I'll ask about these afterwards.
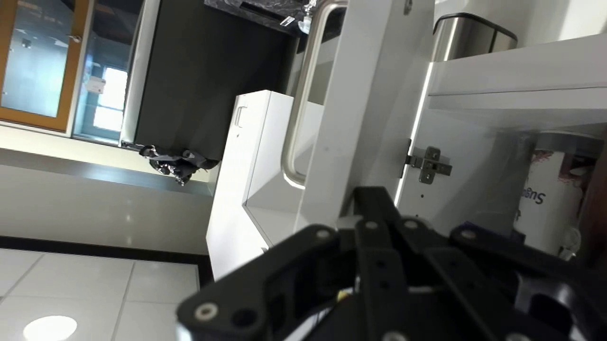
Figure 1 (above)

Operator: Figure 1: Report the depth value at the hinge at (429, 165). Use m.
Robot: 0.52 m
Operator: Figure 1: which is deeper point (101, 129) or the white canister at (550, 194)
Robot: Point (101, 129)
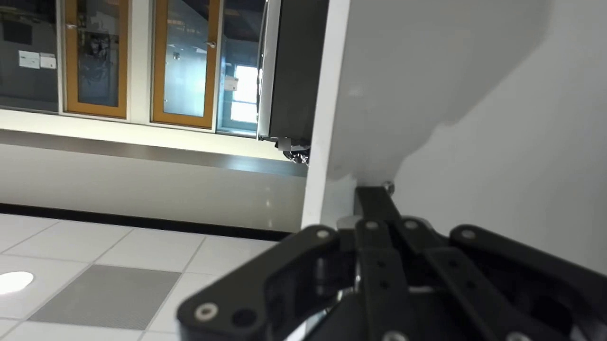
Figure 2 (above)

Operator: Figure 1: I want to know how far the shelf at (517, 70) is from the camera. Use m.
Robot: 0.38 m
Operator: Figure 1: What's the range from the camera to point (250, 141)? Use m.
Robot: 1.46 m
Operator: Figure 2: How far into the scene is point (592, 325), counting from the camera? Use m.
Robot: 0.09 m
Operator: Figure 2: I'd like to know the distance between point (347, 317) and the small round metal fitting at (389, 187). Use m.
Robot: 0.10 m
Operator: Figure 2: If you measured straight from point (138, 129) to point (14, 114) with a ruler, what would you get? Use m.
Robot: 1.76 m
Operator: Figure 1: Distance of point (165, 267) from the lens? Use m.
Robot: 2.74 m
